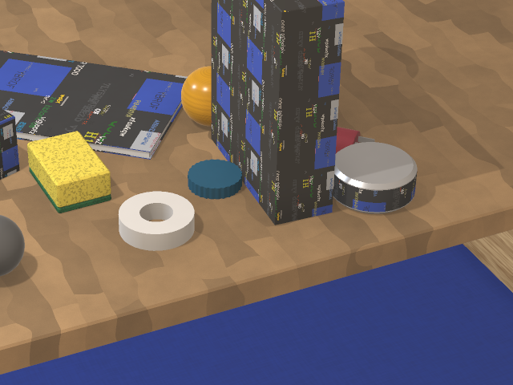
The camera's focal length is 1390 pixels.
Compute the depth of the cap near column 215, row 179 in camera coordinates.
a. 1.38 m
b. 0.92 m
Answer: a
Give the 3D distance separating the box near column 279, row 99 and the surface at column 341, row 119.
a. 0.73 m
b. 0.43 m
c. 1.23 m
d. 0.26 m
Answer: d
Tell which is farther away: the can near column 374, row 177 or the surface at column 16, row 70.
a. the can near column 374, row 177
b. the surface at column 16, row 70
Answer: b
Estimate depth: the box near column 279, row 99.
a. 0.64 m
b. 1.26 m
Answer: b
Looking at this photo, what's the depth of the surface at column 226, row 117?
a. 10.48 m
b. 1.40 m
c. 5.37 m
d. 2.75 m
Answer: b
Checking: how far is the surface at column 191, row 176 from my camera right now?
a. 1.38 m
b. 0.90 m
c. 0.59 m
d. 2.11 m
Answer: a
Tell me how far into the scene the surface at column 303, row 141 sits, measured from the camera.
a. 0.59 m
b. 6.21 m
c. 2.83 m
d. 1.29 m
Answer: d
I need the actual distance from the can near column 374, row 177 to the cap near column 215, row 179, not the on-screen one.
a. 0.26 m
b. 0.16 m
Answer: b
